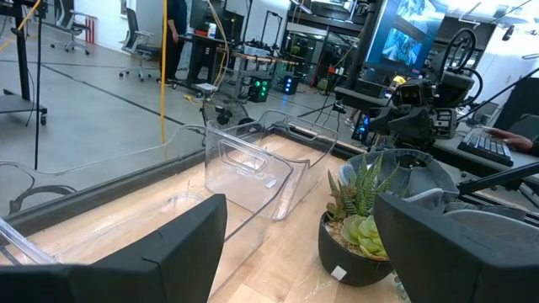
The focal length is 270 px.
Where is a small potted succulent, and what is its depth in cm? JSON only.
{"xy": [354, 260], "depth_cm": 29.1}
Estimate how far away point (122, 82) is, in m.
4.413
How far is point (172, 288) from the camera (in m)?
0.064
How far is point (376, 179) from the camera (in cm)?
34.9
